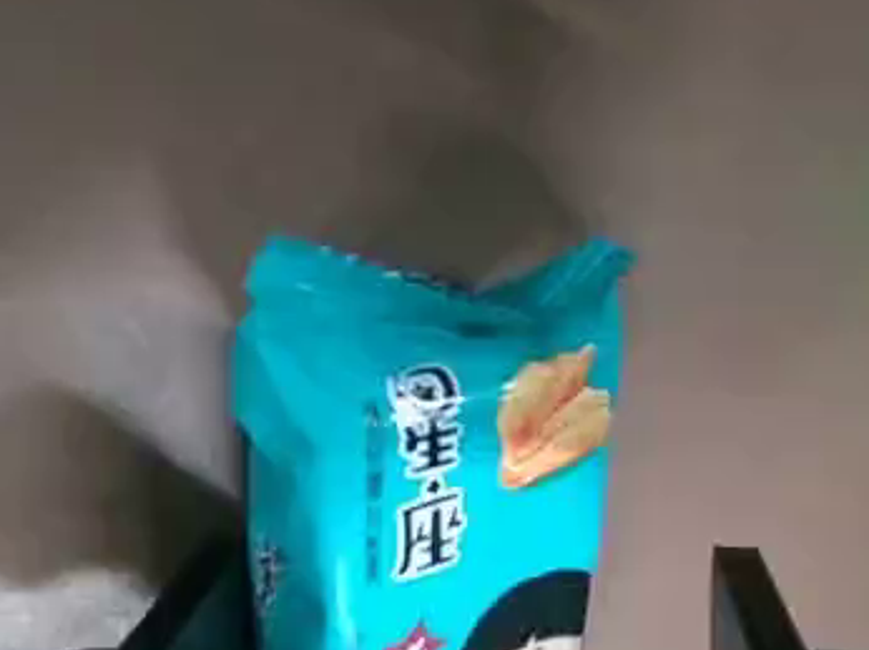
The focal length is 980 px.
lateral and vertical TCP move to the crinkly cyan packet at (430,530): Left: 6 mm, up: 17 mm.
